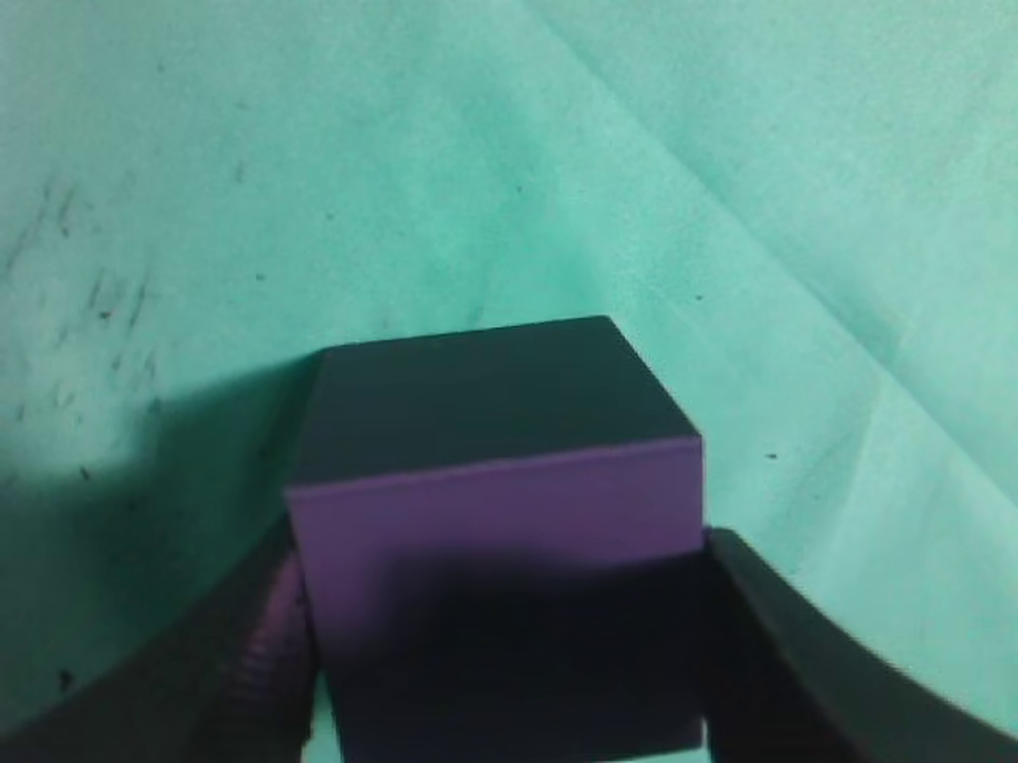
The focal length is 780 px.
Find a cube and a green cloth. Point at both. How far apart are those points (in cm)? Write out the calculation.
Cube: at (497, 484), depth ≈ 10.1 cm
Green cloth: at (245, 186), depth ≈ 14.8 cm
Offset in the image plane ≈ 6.8 cm
Depth offset = 14.8 − 10.1 = 4.7 cm
Total distance = √(offset in the image plane² + depth offset²) = √(6.8² + 4.7²) = 8.3 cm
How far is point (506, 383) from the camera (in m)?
0.13
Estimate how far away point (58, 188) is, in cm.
14.4
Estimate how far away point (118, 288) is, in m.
0.15
